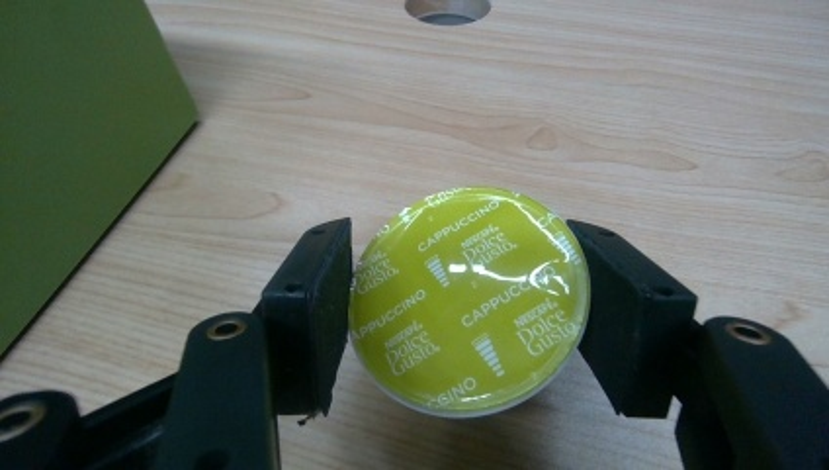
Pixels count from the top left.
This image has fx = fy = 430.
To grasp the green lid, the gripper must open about 4 cm.
